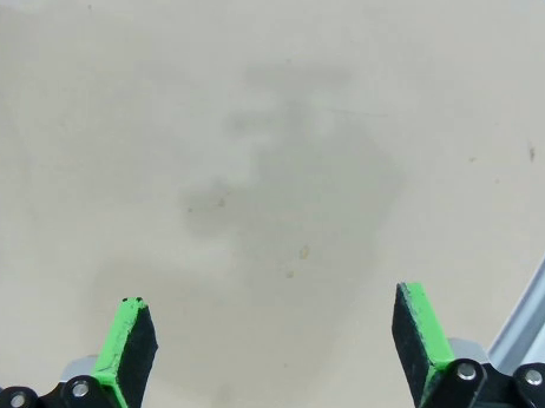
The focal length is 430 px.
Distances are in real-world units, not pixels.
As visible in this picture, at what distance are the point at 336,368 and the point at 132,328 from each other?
29.8 centimetres

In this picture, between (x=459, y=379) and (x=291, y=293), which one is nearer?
(x=459, y=379)

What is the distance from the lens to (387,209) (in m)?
0.345

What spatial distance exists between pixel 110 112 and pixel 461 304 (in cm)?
35.1

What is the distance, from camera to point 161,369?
36.5 cm

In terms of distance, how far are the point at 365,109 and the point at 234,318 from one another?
205 millimetres

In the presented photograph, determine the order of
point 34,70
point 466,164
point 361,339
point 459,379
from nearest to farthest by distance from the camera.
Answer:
point 459,379
point 34,70
point 466,164
point 361,339

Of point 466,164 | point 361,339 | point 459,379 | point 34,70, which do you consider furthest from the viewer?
point 361,339

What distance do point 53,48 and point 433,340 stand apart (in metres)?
0.340

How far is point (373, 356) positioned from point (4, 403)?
1.127 feet

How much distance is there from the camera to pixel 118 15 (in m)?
0.302

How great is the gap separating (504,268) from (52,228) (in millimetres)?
411

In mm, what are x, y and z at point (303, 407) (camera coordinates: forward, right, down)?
(381, 31, 196)

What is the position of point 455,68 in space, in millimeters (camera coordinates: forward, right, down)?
(324, 153, -112)

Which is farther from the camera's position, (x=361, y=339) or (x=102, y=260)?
(x=361, y=339)

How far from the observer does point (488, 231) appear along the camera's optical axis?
0.355m

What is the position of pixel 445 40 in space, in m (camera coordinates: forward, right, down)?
(0.319, 0.144, -0.135)

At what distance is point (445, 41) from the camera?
1.046ft

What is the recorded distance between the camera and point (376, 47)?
31.8 cm

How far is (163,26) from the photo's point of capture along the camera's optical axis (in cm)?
30.6

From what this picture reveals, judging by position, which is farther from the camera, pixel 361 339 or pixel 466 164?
pixel 361 339

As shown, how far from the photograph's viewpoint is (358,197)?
34.1 centimetres

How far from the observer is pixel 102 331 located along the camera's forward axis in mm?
354
